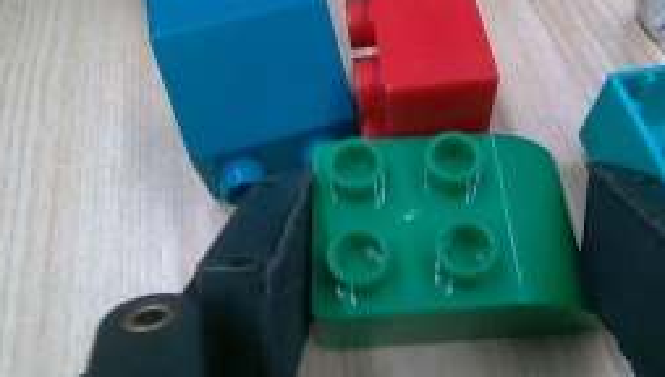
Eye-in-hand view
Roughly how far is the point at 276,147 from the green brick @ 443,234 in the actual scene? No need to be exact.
Roughly 4cm.
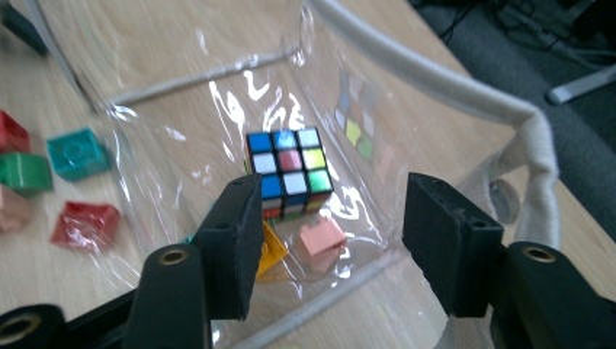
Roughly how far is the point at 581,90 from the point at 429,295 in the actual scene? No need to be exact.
Roughly 164cm.
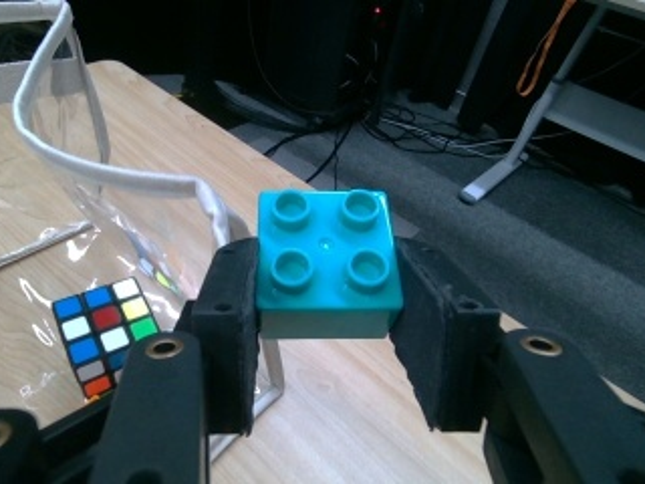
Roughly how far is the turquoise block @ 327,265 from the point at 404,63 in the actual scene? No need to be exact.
Roughly 220cm.
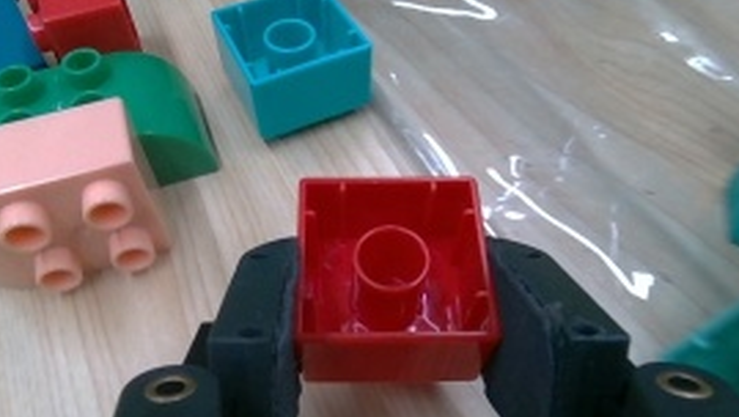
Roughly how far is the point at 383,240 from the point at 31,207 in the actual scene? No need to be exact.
Roughly 7cm.
